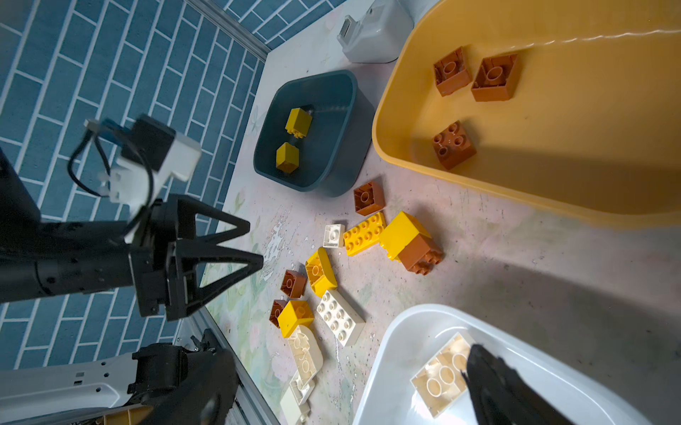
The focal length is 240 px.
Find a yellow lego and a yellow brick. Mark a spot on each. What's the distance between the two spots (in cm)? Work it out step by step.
Yellow lego: at (360, 238), depth ≈ 31.2 cm
Yellow brick: at (296, 315), depth ≈ 33.6 cm
Difference in the image plane ≈ 13.5 cm
Depth difference = 33.6 − 31.2 = 2.4 cm
Total distance = √(difference in the image plane² + depth difference²) = √(13.5² + 2.4²) = 13.7 cm
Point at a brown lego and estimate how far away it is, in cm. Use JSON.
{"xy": [497, 75], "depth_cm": 23.5}
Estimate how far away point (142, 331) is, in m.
0.675
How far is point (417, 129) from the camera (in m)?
0.291
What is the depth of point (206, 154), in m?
0.715
